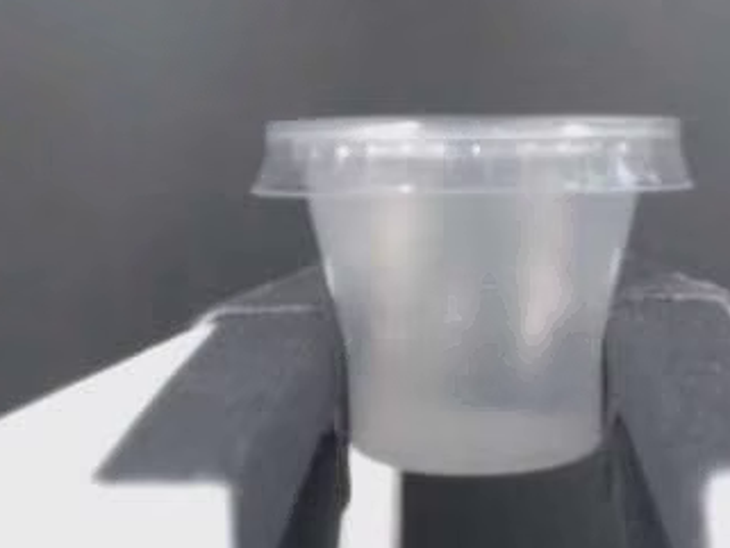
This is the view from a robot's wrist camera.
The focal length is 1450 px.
**Tell me the distance between the camera and the spot at 108,346.
A. 47.1 centimeters
B. 27.7 centimeters**
B

**distance the spot at 501,490 and the spot at 260,64
A. 16.9 centimeters
B. 10.9 centimeters**
B

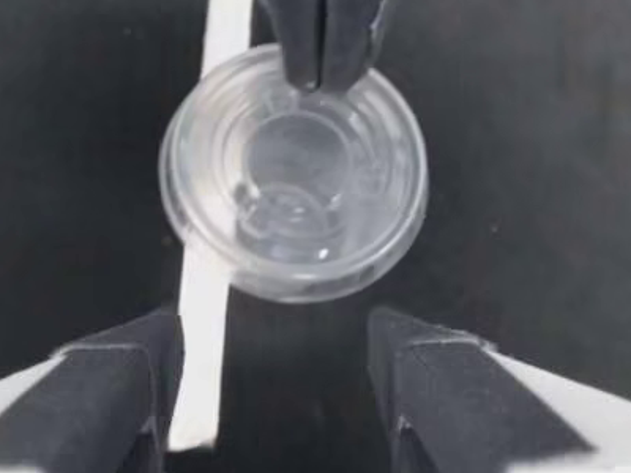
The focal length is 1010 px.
**Tell me the distance between the camera and the stick located at 202,346.
A. 4.6 centimeters
B. 18.7 centimeters
C. 9.3 centimeters**
B

**distance the stick located at 202,346 and the spot at 595,224
A. 8.2 centimeters
B. 5.2 centimeters
C. 2.1 centimeters
D. 3.3 centimeters**
A

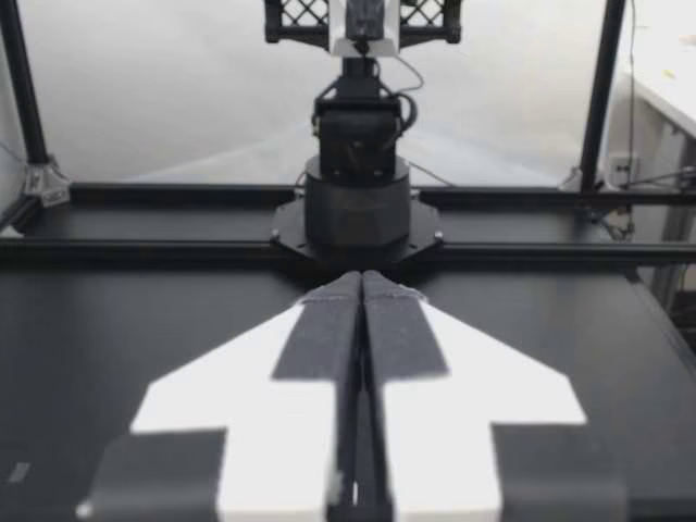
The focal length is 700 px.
**Tell me the distance between the camera and the spot at 550,306.
A. 43.1 centimeters
B. 70.0 centimeters**
B

**distance the spot at 176,269 and the bench located at 109,314
A. 21.4 centimeters
B. 10.1 centimeters**
B

